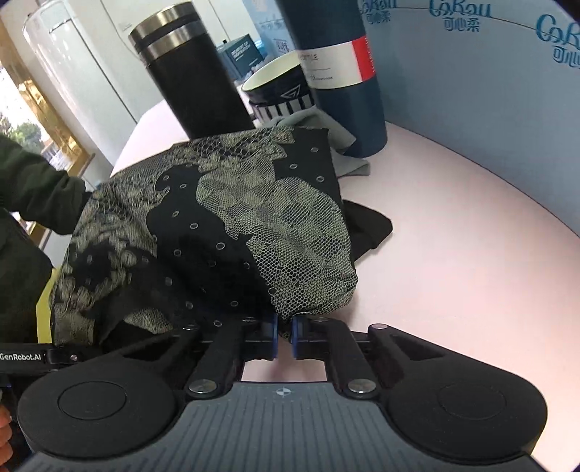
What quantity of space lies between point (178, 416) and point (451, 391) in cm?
6.2

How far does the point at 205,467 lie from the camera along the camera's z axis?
3.2cm

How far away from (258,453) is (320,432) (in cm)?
1.3

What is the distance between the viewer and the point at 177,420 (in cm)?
4.4

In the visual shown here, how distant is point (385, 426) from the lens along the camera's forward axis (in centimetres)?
4.2

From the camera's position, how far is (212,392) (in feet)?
0.176

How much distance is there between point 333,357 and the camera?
0.069 meters

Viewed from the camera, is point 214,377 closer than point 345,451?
No

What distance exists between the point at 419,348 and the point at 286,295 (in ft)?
0.199

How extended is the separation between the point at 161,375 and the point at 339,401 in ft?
0.142

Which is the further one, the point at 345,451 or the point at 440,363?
the point at 440,363

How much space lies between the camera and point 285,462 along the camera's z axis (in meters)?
0.035

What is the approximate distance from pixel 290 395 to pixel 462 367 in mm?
46

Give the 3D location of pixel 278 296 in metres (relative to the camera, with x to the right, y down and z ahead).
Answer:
(-0.002, 0.024, 0.115)

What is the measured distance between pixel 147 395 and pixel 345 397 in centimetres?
4.5

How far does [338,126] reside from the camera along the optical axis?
0.644 feet

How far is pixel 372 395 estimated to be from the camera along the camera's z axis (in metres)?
0.052

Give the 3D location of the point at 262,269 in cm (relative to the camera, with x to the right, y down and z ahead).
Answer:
(-0.9, 1.3, 12.0)

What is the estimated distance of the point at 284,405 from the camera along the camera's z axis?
5.0 cm

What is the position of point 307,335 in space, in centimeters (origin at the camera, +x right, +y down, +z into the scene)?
(0.9, 3.3, 9.2)
